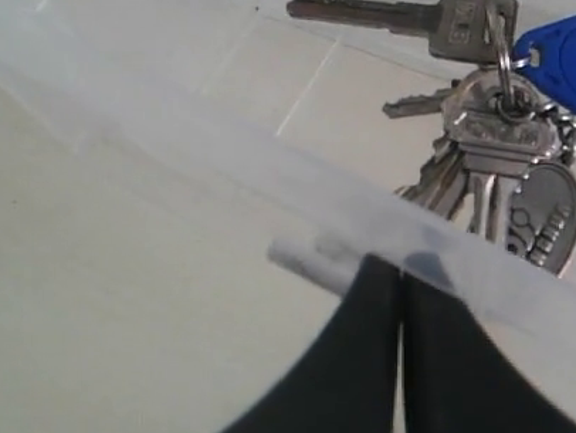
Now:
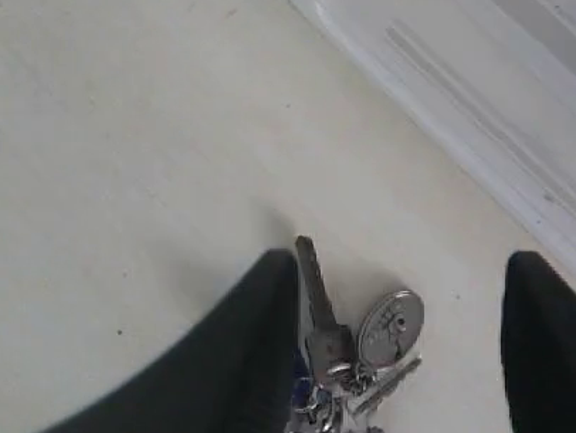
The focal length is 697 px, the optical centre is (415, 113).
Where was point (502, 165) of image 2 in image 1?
[276, 12]
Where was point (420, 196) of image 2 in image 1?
[210, 57]
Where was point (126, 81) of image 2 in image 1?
out of view
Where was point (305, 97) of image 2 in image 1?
[86, 15]
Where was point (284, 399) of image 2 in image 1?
on the gripper
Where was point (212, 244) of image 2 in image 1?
[19, 142]
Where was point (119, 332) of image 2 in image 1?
out of view
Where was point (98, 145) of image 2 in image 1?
out of view
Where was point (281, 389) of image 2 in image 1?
on the gripper
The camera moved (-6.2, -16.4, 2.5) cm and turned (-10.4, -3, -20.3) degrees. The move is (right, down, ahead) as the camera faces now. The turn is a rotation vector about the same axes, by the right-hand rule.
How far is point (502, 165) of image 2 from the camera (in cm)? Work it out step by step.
Match in image 1: (276, 12)
Lens distortion: small
With the camera's turn undone = (276, 12) rotated by (10.4, 3, 20.3) degrees = (375, -156)
Disparity in y = -156 - 165 = -321 px
Pixels from centre = -156 - 113 = -269 px
Depth = (focal length * move down - pixels from centre * move ahead) / disparity = (697 * (-16.4) - (-269) * 2.5) / (-321) = (-11430.8 - (-672.5)) / (-321) = -10758.3 / (-321) = 33.5 cm
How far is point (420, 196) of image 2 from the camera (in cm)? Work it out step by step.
Match in image 1: (210, 57)
Lens distortion: small
With the camera's turn undone = (210, 57) rotated by (10.4, 3, 20.3) degrees = (296, -134)
Disparity in y = -134 - 196 = -330 px
Pixels from centre = -134 - 113 = -247 px
Depth = (focal length * move down - pixels from centre * move ahead) / disparity = (697 * (-16.4) - (-247) * 2.5) / (-330) = (-11430.8 - (-617.5)) / (-330) = -10813.3 / (-330) = 32.8 cm
